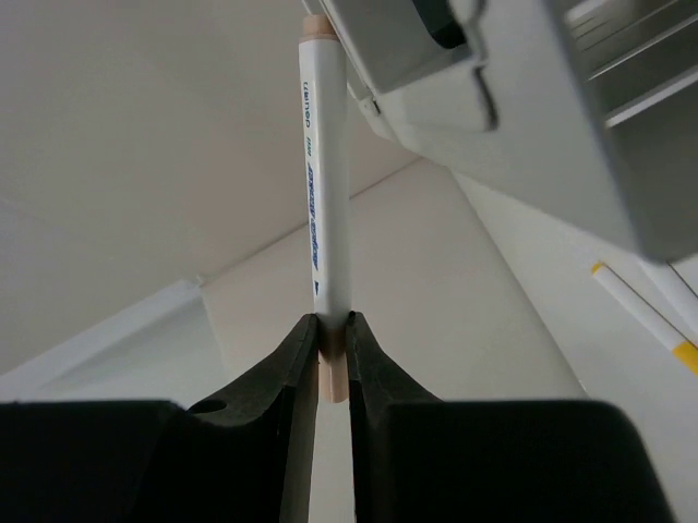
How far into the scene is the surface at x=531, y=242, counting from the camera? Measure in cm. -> about 52.4 cm
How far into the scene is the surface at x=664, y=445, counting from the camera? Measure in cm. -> about 41.0 cm
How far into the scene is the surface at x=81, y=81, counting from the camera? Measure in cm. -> about 42.9 cm
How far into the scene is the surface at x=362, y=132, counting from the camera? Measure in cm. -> about 69.2 cm
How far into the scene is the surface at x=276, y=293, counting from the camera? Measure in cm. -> about 85.3 cm
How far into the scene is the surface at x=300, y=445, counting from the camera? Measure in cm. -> about 8.8 cm
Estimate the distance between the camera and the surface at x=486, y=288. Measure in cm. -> about 75.3 cm
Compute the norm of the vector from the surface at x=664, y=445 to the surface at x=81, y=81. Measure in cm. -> about 67.7 cm
